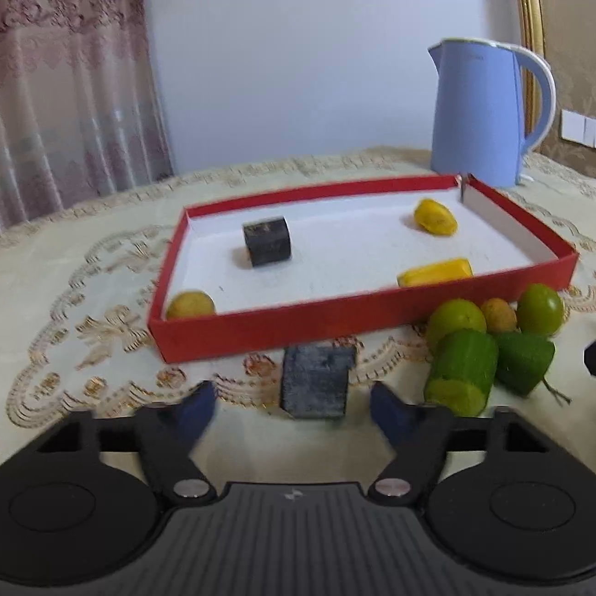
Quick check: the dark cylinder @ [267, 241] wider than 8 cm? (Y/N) N
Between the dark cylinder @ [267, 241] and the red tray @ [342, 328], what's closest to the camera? The red tray is nearer.
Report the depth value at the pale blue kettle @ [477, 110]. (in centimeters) About 38.7 cm from the camera.
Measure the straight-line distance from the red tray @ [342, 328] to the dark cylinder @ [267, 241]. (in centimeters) Just about 9.8 cm.
